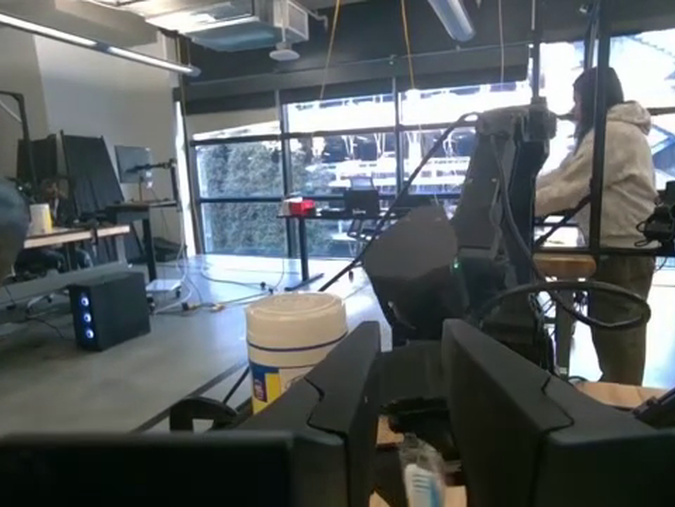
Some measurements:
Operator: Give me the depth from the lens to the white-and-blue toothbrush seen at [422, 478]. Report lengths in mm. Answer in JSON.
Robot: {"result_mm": 275}
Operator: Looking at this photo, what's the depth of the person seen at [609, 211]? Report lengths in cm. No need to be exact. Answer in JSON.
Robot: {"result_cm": 174}
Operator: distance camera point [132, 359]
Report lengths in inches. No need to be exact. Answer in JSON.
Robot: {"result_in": 126}
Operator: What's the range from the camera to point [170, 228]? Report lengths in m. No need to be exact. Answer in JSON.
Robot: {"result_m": 5.12}
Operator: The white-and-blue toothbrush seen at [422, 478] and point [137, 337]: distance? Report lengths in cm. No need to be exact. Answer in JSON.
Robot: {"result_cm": 374}
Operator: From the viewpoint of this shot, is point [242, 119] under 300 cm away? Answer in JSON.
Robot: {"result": false}
